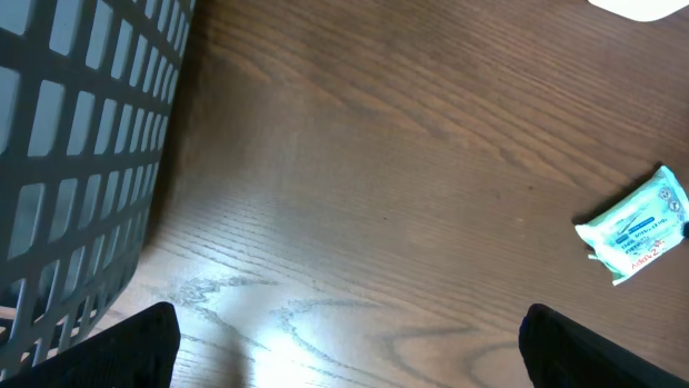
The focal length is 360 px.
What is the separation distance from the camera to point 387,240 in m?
0.369

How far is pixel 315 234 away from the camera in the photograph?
35.5 centimetres

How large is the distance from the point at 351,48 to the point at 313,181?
5.16 inches

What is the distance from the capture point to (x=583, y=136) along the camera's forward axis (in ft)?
1.296

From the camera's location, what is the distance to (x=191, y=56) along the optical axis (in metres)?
0.319

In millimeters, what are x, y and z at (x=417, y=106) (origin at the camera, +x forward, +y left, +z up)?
(358, -72, 87)

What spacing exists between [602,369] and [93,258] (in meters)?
0.226

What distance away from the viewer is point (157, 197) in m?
0.326

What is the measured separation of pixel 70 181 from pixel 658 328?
0.608m

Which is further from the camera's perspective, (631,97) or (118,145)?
(631,97)

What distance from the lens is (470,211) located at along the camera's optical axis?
38.1cm

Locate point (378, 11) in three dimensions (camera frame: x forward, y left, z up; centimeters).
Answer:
(34.2, -3.2, 17.3)

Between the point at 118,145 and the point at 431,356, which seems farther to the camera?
the point at 431,356

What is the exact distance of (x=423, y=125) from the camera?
0.362m

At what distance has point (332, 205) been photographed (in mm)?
355

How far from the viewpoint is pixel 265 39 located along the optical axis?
12.89 inches

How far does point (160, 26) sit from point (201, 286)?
22.8 centimetres

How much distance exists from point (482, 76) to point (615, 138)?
17.8 cm

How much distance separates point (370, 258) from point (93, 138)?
0.868 ft

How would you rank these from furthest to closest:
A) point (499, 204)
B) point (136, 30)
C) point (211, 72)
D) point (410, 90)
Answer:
point (499, 204)
point (410, 90)
point (211, 72)
point (136, 30)

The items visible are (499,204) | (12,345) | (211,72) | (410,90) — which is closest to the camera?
(12,345)

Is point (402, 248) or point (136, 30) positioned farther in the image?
point (402, 248)

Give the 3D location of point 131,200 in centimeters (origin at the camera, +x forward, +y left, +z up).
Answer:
(24.3, 14.4, -0.5)
